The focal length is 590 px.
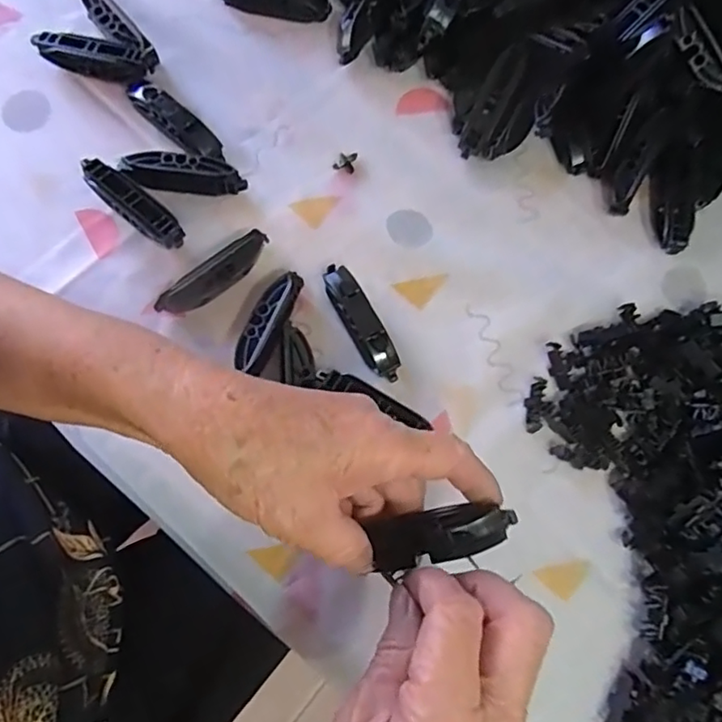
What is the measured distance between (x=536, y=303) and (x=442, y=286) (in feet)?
0.206

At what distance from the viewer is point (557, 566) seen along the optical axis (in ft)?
1.162

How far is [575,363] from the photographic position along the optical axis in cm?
38.6

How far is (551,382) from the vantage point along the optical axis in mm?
381

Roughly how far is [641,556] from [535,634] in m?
0.167

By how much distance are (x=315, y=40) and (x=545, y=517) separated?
36.8 centimetres

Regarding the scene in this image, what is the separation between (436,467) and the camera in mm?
250

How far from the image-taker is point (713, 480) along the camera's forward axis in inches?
13.76

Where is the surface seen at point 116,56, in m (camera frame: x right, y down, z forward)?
(-0.162, -0.202, 0.392)

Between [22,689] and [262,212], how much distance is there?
30.5 cm

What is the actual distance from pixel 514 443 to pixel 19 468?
0.328m

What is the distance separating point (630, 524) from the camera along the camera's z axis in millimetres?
359

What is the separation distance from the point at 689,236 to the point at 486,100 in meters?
0.165

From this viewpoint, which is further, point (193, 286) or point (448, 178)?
point (448, 178)

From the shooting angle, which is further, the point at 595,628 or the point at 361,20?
the point at 361,20

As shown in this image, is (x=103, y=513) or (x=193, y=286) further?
(x=103, y=513)

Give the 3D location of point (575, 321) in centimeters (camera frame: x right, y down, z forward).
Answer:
(14.0, -2.5, 39.3)

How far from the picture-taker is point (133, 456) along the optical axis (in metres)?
0.343

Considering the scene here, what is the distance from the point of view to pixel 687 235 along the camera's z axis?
410 millimetres

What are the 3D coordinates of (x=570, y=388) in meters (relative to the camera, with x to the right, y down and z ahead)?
(0.133, 0.018, 0.380)

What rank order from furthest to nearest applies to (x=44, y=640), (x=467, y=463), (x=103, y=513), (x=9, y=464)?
(x=103, y=513) > (x=9, y=464) > (x=44, y=640) > (x=467, y=463)

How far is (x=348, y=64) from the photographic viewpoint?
431 millimetres

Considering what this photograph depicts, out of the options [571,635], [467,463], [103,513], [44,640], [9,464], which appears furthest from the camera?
[103,513]
